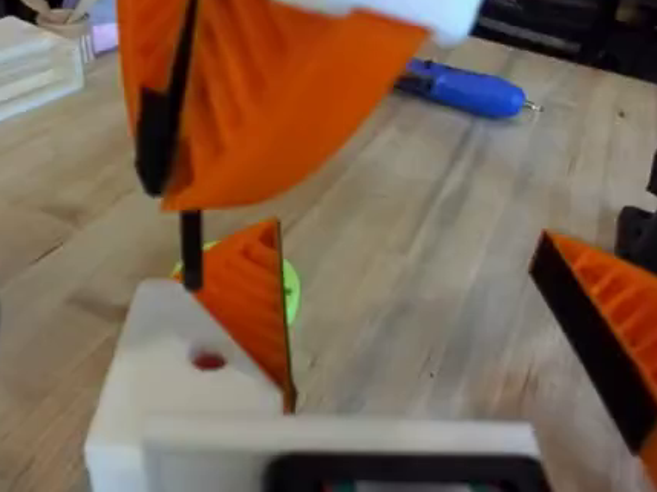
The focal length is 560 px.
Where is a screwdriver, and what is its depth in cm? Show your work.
Position in the image: (483, 94)
Endpoints: (465, 111), (474, 72)
Size in pixels = √((474 − 465)² + (111 − 72)²) = 40 px
Actual size ≈ 4.6 cm
Depth = focal length × actual size ÷ size in pixels = 560 × 4.6 ÷ 40 = 64.4 cm
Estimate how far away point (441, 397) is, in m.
0.34
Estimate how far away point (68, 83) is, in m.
0.61
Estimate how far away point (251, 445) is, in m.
0.12
